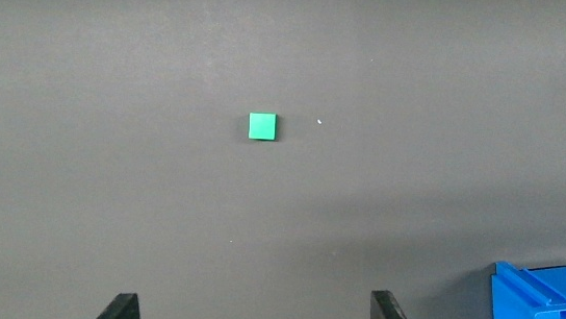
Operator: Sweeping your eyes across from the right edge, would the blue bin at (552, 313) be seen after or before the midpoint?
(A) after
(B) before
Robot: B
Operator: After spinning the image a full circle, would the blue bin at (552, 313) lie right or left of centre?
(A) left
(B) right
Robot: B
